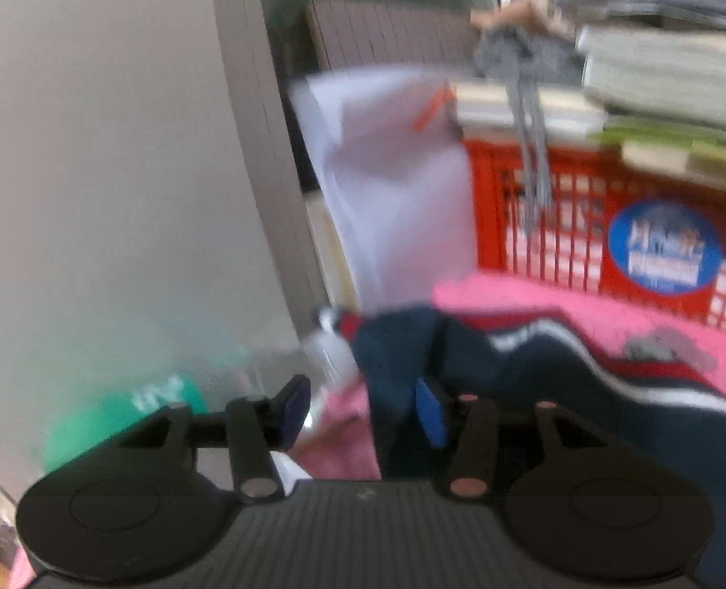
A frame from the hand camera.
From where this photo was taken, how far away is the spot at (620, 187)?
The camera depth at the spot at (620, 187) is 21.2 centimetres.

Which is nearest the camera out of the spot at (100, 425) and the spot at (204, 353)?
Of the two, the spot at (100, 425) and the spot at (204, 353), the one nearest the camera is the spot at (100, 425).

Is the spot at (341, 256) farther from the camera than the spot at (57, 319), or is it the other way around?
Between the spot at (57, 319) and the spot at (341, 256), the one that lies farther from the camera is the spot at (341, 256).

